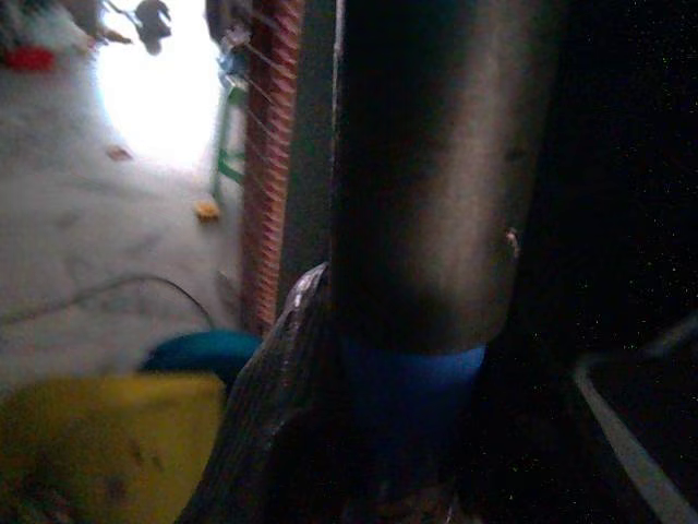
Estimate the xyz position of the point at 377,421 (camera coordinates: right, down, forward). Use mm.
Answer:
(4, 24, 64)

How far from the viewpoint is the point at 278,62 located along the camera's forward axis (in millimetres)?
578

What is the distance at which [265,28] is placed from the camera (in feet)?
1.920

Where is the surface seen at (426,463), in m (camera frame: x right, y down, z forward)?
(0.012, 0.031, 0.067)

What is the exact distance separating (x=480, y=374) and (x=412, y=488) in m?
0.020

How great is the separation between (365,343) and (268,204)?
0.661m

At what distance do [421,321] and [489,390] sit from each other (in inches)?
0.64

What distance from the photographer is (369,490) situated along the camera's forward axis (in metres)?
0.068

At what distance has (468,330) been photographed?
0.059 meters

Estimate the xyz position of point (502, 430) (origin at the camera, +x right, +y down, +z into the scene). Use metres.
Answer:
(0.022, 0.024, 0.062)

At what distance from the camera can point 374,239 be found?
0.184ft

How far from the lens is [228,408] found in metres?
0.062

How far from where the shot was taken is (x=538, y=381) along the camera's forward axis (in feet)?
0.201

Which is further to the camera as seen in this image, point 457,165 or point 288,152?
point 288,152

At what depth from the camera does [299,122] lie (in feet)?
2.013

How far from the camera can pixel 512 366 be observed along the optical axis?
6.3 centimetres

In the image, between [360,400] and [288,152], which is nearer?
[360,400]

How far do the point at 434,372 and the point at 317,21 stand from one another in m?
0.561

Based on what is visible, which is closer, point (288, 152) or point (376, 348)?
point (376, 348)

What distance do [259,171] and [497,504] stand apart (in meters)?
0.675
